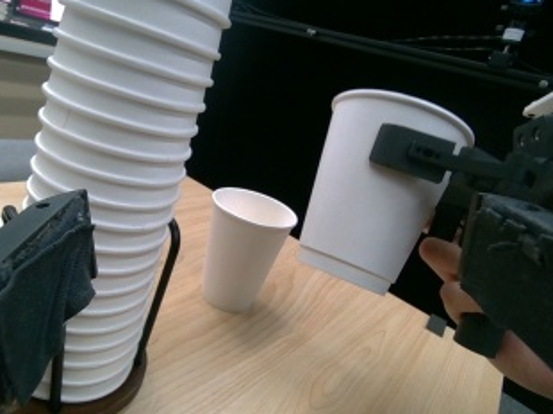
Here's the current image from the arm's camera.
Input: If the photo is flipped horizontally, on which side of the held cup @ [380, 195] would the standing cup @ [243, 247] appear: left or right?
Output: Right.
Input: Which way in the image should the held cup @ [380, 195] be dragged so it ends up nearer the standing cup @ [243, 247], left or right?
Output: Left.
